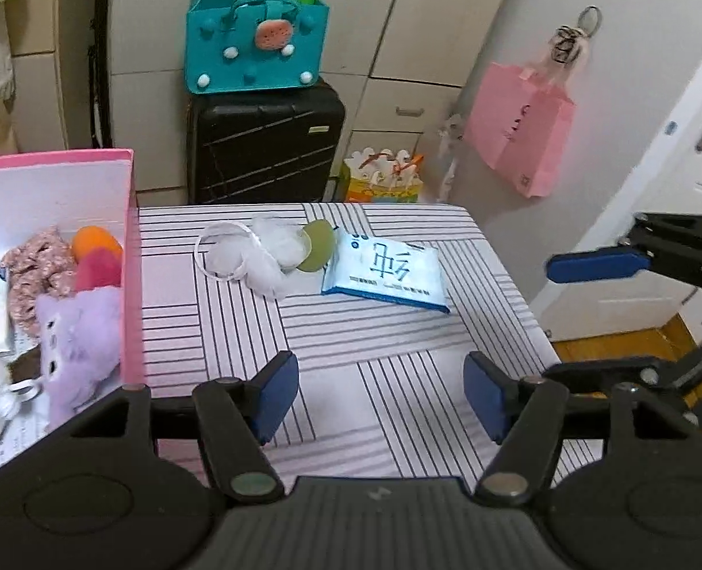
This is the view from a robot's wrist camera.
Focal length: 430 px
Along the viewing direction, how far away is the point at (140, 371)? 27.0 cm
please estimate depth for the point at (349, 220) 48.3 cm
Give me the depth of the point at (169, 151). 107.6 cm
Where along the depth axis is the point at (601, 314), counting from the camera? 127.1 cm
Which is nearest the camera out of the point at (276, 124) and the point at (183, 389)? the point at (183, 389)
